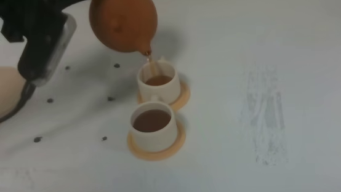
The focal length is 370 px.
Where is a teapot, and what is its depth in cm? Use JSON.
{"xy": [123, 17], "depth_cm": 38.7}
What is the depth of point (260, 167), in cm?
42.7
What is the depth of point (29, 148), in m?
0.48
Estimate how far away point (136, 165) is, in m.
0.45
